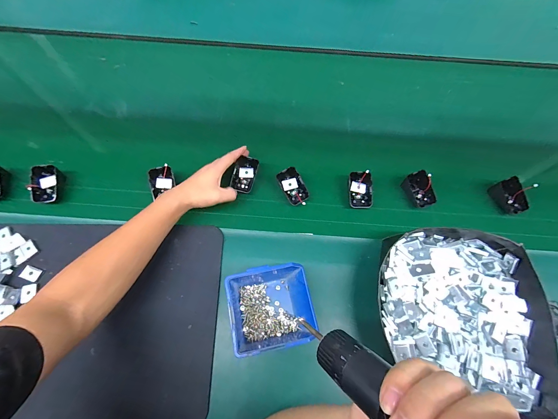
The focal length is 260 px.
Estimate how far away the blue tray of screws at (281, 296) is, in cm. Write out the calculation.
Edge pixels: (229, 316), (310, 299)
Physical span ≈ 12.9 cm
Span in the image = √((310 − 229)² + (316 − 299)²) = 83 px
Distance = focal length × physical span ÷ span in the image = 260 × 12.9 ÷ 83 = 40.4 cm
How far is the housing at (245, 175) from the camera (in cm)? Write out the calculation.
Edge pixels: (249, 156), (238, 192)
Physical span ≈ 7.2 cm
Span in the image = √((249 − 238)² + (192 − 156)²) = 38 px
Distance = focal length × physical span ÷ span in the image = 260 × 7.2 ÷ 38 = 49.3 cm
